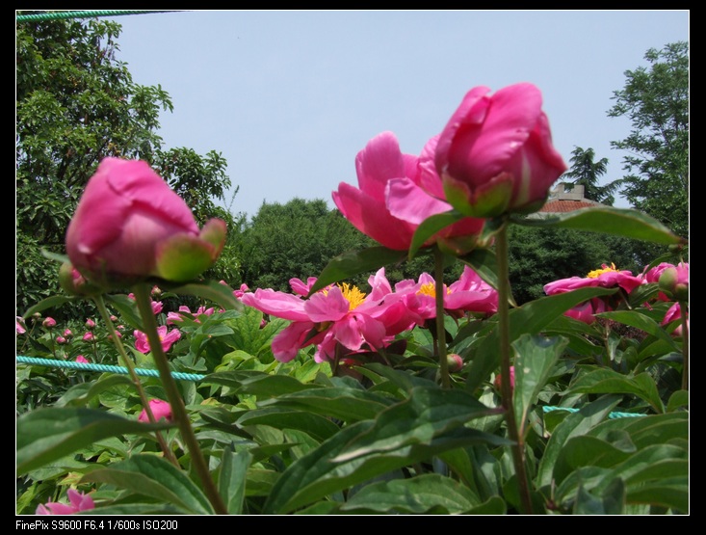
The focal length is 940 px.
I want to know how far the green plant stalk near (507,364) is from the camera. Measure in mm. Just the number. 523
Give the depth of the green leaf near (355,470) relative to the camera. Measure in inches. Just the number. 19.0
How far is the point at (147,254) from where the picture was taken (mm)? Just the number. 489
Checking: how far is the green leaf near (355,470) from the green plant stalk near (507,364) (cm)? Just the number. 10.6
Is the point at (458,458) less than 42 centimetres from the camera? no
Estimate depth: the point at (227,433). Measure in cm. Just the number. 69.6
